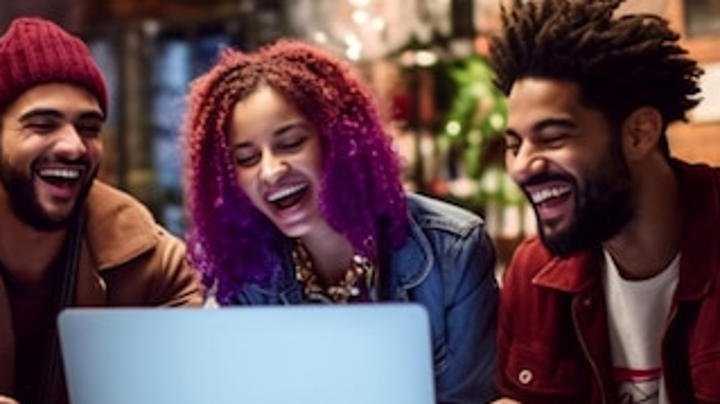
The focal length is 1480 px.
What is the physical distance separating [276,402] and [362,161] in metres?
0.91

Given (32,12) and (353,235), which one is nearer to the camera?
(353,235)

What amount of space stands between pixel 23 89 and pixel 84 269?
326mm

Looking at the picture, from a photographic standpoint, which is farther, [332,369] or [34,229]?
[34,229]

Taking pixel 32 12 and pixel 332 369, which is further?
pixel 32 12

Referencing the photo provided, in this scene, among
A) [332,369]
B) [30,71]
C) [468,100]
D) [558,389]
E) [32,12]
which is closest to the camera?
[332,369]

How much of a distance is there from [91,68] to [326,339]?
1268 millimetres

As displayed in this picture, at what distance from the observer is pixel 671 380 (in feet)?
6.19

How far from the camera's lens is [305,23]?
172 inches

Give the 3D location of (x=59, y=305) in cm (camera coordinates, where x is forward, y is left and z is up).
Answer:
(248, 51, -18)

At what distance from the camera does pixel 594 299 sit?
6.51 ft

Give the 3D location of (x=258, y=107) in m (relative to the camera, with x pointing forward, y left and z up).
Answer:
(2.27, 0.16, 0.15)

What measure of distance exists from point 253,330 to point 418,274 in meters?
0.83

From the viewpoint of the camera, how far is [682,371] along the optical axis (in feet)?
6.18

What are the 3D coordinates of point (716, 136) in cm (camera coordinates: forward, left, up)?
(605, -143, 26)

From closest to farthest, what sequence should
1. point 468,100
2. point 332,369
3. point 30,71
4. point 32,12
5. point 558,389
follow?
1. point 332,369
2. point 558,389
3. point 30,71
4. point 468,100
5. point 32,12

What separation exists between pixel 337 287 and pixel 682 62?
63cm

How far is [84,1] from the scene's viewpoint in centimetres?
755

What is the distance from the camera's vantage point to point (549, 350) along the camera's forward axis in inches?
79.1

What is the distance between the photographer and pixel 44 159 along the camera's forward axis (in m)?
2.45

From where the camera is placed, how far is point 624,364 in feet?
6.52

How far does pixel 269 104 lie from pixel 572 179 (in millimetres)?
543

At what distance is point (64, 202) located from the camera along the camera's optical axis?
2.47m
